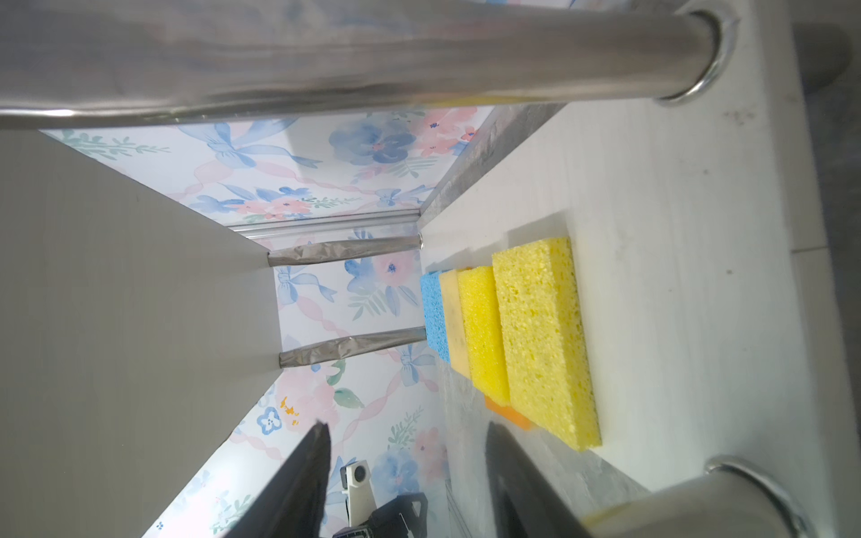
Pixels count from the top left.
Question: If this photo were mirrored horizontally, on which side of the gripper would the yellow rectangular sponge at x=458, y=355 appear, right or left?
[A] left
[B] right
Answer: [A]

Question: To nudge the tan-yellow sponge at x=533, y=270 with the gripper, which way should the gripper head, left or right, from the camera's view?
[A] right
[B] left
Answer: [A]

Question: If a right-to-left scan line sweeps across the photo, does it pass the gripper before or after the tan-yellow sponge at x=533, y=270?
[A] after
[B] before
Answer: [A]

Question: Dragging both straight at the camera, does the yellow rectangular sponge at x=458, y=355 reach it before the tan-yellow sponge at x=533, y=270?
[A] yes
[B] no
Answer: [B]

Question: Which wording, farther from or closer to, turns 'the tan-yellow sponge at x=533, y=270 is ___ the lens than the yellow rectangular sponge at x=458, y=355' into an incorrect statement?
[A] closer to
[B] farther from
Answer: [B]

